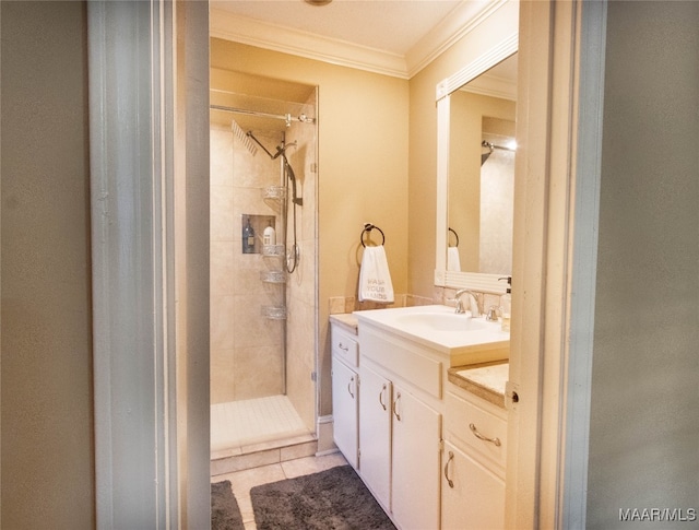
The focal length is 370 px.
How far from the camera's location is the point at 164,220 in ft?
1.56

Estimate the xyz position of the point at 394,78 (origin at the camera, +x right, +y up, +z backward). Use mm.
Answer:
(295, 1217, -2395)

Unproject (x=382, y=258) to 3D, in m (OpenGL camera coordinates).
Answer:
(0.21, 0.04, -2.28)

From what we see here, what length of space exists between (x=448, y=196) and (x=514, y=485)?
1.57 m

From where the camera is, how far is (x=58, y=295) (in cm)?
45

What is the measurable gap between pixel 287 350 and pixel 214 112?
6.10 ft

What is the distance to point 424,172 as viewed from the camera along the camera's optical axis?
231 centimetres

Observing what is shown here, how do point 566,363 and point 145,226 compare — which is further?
point 566,363

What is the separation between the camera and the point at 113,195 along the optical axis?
45cm

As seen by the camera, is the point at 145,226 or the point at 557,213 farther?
the point at 557,213

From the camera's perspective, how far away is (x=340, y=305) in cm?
233

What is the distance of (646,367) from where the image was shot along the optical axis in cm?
87

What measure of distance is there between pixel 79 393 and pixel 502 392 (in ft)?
3.23

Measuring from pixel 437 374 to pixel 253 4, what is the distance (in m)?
1.99

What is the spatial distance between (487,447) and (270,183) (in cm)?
247

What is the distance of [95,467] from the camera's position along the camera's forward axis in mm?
473

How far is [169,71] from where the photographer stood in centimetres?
48

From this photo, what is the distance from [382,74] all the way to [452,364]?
191 cm

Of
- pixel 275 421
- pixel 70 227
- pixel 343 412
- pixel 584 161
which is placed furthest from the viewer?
pixel 275 421

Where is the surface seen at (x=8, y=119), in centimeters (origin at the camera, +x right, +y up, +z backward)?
(-39, 17, -42)

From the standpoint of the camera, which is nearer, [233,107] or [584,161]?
[584,161]

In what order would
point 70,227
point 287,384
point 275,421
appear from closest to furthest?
1. point 70,227
2. point 275,421
3. point 287,384

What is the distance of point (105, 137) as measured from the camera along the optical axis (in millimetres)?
447
